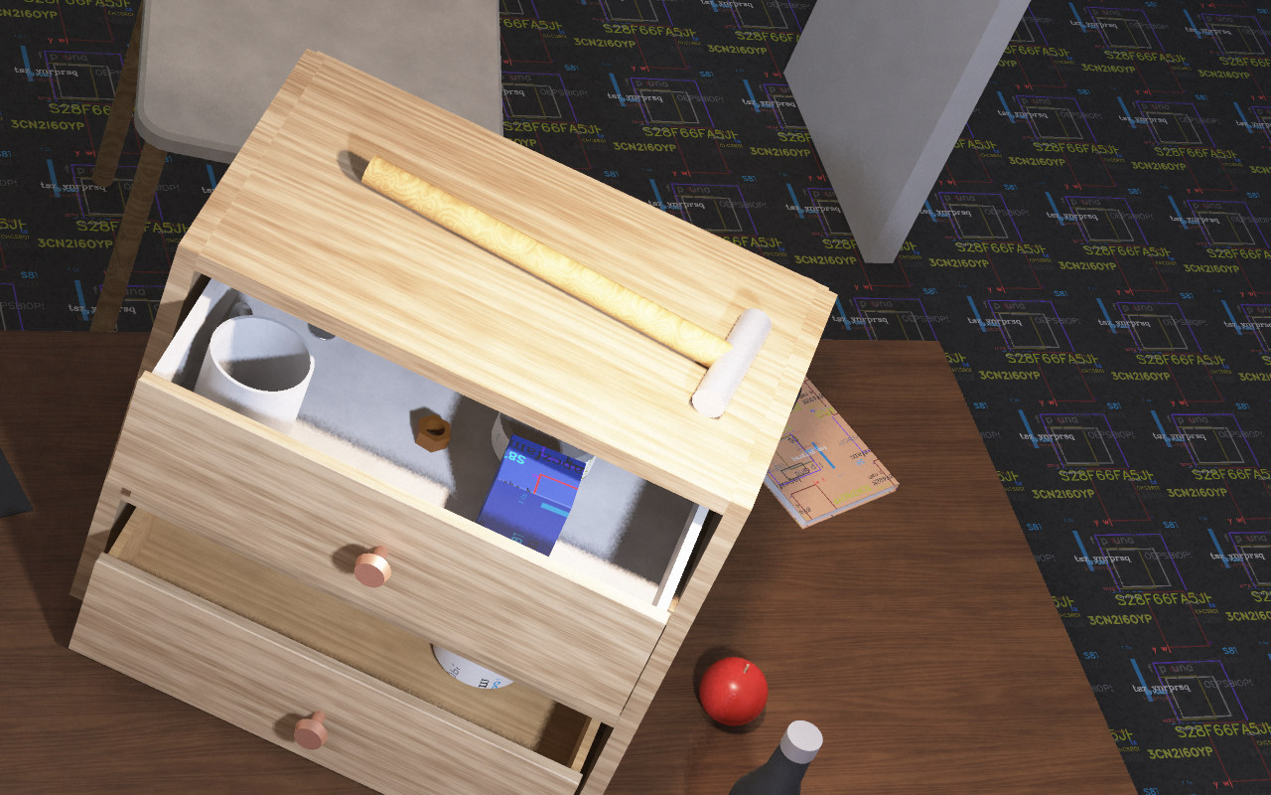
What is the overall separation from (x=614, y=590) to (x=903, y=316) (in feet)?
7.60

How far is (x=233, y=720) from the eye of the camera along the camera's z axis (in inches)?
107.90

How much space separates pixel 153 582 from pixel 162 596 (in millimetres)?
13

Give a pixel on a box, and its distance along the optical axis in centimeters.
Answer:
(531,494), 253.5 centimeters

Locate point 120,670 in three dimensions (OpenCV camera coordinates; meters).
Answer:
(-0.423, 0.224, 2.742)

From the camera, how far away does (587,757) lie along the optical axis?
284.1 centimetres

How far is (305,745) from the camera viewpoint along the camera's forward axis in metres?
2.69

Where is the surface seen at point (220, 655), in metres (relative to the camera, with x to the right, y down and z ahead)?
(-0.335, 0.208, 2.694)

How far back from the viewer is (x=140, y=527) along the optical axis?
2762mm

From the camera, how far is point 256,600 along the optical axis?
9.314ft

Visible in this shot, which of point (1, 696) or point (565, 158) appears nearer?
point (1, 696)

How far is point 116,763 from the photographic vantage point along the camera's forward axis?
8.871ft

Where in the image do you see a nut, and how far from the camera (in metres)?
[435,427], 2.651 metres

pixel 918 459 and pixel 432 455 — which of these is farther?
pixel 918 459

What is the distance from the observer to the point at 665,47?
4955 millimetres

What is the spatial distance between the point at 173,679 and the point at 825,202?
225.9 centimetres

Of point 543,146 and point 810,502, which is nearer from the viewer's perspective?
point 810,502

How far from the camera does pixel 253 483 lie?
2.47 m

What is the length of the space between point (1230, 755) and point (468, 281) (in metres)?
2.04
